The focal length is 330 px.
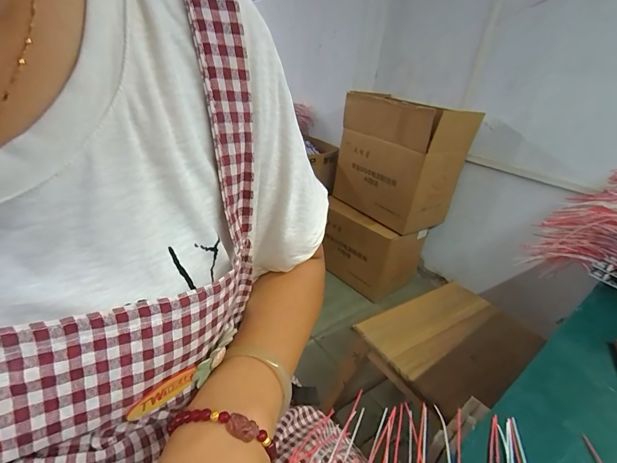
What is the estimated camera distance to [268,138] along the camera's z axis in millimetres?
239

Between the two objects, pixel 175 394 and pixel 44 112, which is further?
pixel 175 394

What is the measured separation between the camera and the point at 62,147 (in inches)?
5.75

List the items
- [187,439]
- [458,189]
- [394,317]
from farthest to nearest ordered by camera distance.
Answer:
[458,189], [394,317], [187,439]

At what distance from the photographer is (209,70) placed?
0.613 ft

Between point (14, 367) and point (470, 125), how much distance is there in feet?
4.955

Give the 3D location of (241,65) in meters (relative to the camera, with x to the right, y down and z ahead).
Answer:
(-0.041, -0.101, 0.198)

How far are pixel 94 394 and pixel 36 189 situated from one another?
10.0 centimetres

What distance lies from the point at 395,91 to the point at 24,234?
5.872 ft

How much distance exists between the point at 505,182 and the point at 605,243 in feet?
2.596

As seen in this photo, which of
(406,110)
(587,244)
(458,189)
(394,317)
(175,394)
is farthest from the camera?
(458,189)

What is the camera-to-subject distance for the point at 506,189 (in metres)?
1.248

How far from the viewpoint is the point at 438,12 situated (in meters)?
1.399

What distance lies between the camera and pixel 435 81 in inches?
58.91

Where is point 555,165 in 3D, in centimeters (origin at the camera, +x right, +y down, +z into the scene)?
(81.8, -21.7, 107.7)

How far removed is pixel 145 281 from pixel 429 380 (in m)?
0.549

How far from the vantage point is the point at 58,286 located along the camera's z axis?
15.6cm

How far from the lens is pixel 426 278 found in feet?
5.456

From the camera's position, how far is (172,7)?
0.588ft

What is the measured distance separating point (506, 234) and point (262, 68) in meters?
1.362

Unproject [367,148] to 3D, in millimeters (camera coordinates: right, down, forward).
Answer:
(256, -361, 1413)

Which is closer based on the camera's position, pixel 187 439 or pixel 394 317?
pixel 187 439
